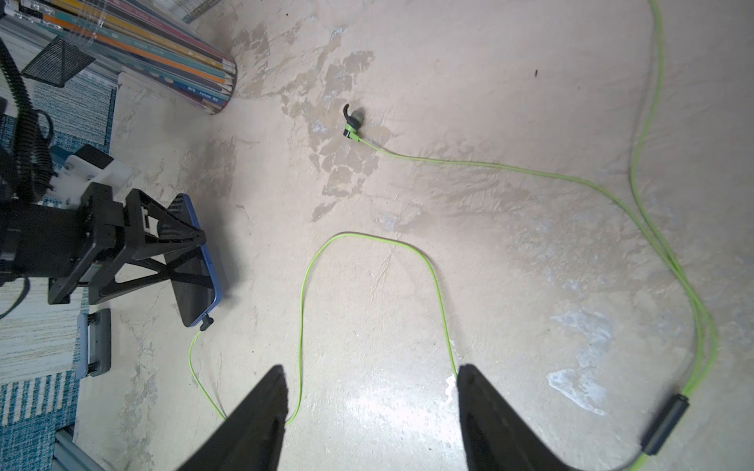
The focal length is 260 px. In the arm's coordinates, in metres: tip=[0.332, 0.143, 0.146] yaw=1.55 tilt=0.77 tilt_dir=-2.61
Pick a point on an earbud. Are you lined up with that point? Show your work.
Earbud: at (354, 120)
Where the gripper would land if lowered straight down: (451, 329)
Error right in the picture ≈ -0.081 m
Error up in the picture ≈ 0.182 m
Picture right, in the arm's axes = (cos(yaw), sin(yaw)) = (cos(1.55), sin(1.55)) = (0.021, 1.000)
Picture up, in the arm's axes = (-sin(yaw), cos(yaw)) = (-1.000, 0.021)
Move = error right × picture right + error up × picture up = -0.081 × (0.021, 1.000) + 0.182 × (-1.000, 0.021) = (-0.184, -0.077) m
New position = tip + move = (0.332, 0.143) + (-0.184, -0.077) = (0.148, 0.066) m
Distance to move = √((-0.184)² + (-0.077)²) = 0.199 m
Lined up (within 0.02 m)? 0.199 ≥ 0.02, so no
